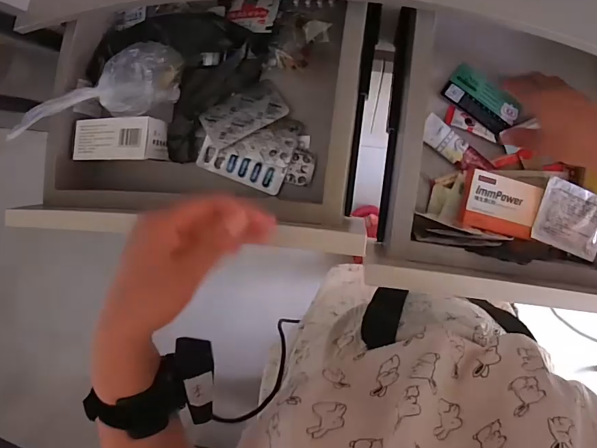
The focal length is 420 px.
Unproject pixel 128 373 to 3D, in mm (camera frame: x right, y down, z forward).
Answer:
(-119, 96, 256)

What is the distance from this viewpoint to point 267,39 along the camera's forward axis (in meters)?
0.431

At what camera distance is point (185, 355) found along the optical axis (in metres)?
0.298

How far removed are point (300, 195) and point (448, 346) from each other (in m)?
0.243

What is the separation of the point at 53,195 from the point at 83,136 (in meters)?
0.072

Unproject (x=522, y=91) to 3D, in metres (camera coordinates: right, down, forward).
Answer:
(0.218, -0.142, 0.365)

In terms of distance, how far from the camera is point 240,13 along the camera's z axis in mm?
426

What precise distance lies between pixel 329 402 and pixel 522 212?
279mm

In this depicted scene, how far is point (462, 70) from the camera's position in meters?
0.419

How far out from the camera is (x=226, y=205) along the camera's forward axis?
10.49 inches

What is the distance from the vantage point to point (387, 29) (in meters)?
0.461

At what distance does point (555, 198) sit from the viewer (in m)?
0.370

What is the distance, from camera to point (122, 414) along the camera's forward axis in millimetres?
264

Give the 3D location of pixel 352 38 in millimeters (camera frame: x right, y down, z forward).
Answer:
(44, -171, 355)

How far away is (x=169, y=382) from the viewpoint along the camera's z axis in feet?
0.933
